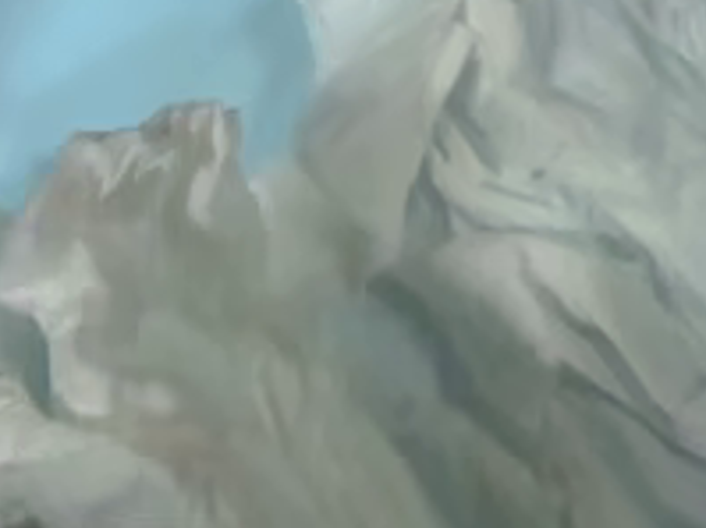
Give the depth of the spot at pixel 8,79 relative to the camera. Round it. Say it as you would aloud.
fifteen centimetres
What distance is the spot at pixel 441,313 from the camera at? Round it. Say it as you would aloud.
fourteen centimetres
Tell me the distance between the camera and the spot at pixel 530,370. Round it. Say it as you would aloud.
fourteen centimetres
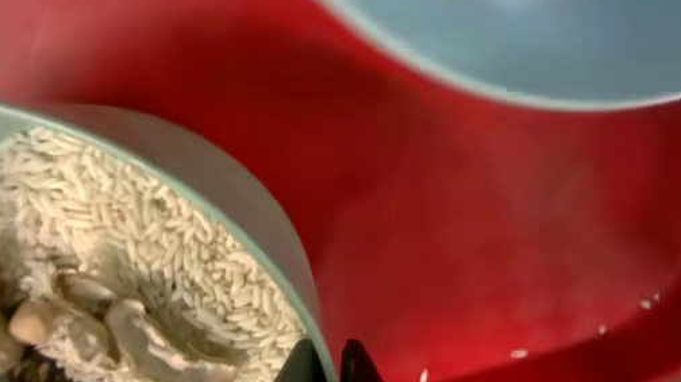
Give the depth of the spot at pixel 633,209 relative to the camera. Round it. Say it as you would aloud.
thirteen centimetres
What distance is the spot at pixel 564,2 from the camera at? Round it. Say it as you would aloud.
nine centimetres
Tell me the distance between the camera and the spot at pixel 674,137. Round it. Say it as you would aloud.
twelve centimetres
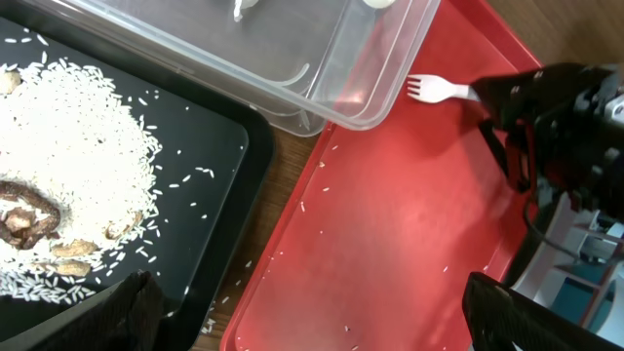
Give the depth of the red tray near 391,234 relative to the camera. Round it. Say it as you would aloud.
thirty-two centimetres
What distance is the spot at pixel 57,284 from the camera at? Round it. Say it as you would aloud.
twenty-two centimetres
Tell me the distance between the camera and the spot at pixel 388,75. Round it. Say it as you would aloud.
seventeen centimetres
